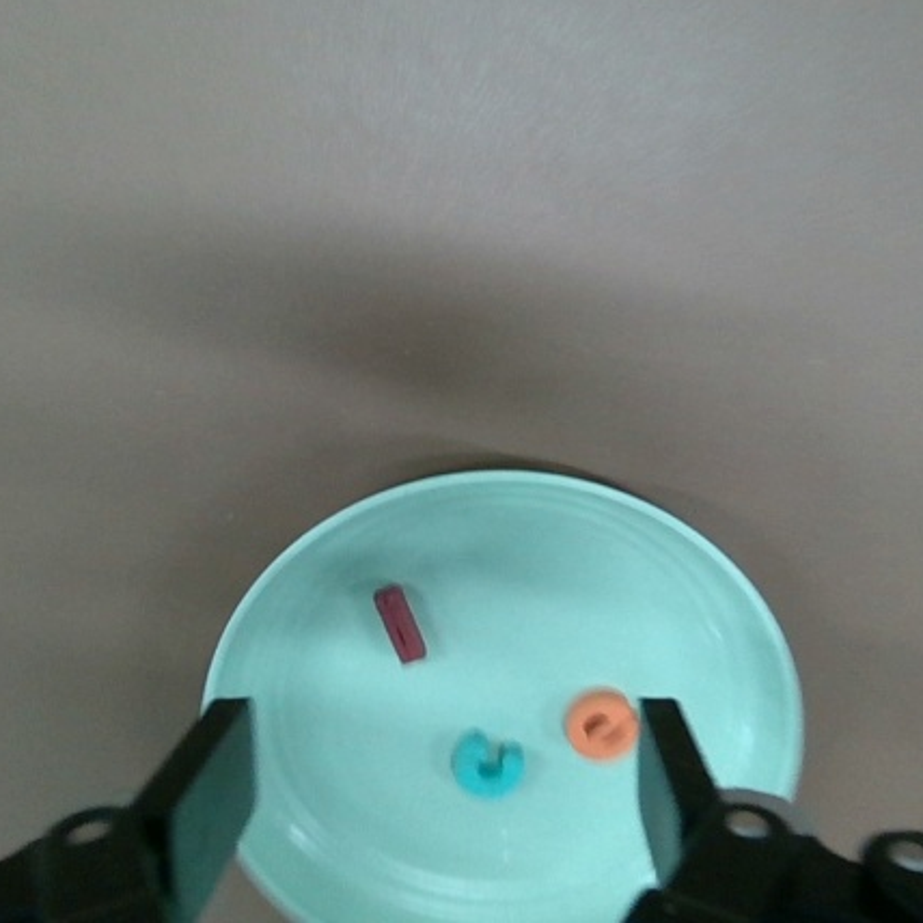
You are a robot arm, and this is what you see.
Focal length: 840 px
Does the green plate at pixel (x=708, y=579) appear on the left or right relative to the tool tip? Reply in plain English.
Pretty sure it's right.
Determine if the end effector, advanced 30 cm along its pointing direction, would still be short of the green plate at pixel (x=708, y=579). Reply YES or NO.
NO
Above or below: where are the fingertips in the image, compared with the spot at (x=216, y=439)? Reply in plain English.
The fingertips appear below the spot at (x=216, y=439) in the image.
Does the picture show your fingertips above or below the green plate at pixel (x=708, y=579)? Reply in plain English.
The fingertips appear below the green plate at pixel (x=708, y=579) in the picture.
